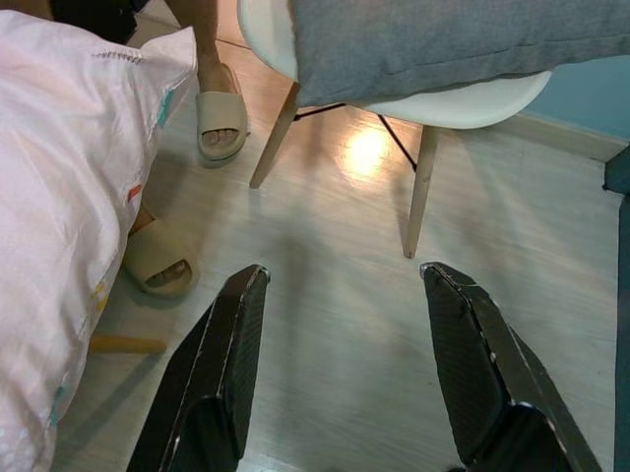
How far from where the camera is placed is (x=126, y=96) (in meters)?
0.284

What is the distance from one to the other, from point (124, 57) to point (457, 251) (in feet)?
2.238

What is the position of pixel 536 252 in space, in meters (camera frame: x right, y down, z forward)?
(0.443, 0.034, 0.817)

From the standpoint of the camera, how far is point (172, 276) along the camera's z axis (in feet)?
2.399

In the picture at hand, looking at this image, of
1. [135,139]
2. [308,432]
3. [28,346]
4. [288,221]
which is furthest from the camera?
[288,221]

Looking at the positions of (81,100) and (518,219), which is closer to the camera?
(81,100)

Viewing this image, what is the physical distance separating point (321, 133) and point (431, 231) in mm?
307

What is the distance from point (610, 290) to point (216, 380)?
38.01 inches

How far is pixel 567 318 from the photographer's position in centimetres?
79.0

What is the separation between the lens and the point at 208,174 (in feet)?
2.710

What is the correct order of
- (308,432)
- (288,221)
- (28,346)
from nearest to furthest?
(28,346), (308,432), (288,221)

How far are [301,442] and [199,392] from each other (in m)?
0.661

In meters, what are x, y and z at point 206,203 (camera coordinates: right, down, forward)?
(-0.227, -0.065, 0.809)

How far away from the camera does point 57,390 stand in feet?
0.859

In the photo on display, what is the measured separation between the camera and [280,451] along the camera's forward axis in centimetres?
64.5

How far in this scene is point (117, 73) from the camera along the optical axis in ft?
0.902

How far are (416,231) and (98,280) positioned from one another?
542 mm

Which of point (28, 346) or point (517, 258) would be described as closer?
point (28, 346)

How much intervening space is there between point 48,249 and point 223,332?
9.23 inches

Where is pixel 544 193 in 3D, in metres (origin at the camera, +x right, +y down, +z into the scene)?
(0.483, -0.091, 0.858)

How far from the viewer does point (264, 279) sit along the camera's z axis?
106mm

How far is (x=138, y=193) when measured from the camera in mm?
337

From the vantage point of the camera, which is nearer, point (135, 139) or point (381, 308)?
point (135, 139)
